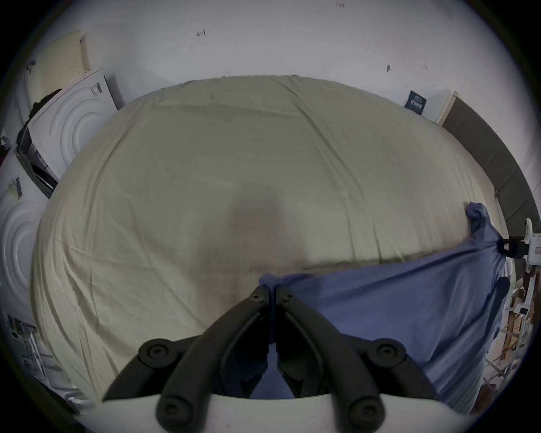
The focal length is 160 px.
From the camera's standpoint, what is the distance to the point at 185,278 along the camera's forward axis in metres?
0.132

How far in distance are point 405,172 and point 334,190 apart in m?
0.175

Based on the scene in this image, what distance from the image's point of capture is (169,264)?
5.39 inches

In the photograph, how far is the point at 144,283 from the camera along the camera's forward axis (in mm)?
125

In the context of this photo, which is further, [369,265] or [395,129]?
[395,129]

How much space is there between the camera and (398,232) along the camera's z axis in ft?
0.524

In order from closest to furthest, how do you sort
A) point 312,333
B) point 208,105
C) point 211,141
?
point 312,333
point 211,141
point 208,105

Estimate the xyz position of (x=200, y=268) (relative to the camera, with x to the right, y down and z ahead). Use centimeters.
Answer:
(-6.6, 4.8, 13.8)

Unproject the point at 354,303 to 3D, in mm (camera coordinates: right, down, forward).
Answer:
(83, 86, 131)

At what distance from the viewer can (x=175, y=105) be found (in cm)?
32.9

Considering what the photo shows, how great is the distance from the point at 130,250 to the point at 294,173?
224mm

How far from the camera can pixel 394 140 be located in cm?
27.4

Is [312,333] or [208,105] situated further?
[208,105]

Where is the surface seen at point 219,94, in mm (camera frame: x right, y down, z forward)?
(-143, -343, 350)

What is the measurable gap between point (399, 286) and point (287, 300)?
6.09 inches

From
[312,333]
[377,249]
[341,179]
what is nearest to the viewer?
[312,333]

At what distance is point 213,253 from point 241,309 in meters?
0.082

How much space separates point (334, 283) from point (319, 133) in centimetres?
23.8

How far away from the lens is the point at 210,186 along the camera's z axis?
0.183 meters

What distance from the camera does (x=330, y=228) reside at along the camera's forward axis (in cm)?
16.1

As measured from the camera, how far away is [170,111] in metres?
0.306

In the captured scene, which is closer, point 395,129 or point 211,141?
point 211,141

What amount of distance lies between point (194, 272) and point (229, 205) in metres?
0.079
